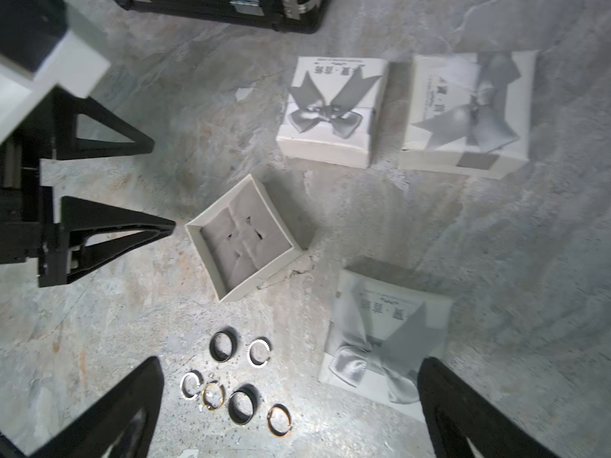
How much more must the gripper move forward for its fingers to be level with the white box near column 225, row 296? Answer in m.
0.095
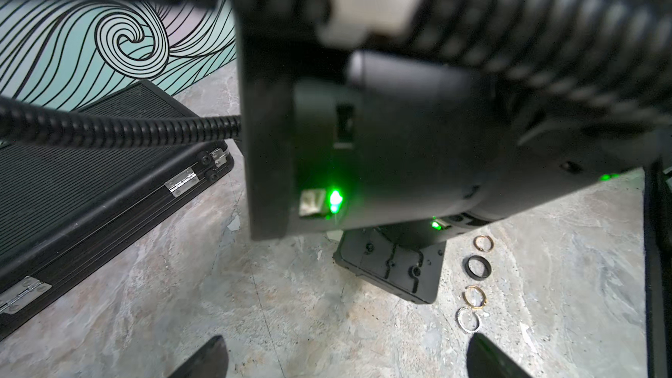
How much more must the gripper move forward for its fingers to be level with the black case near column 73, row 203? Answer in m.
0.165
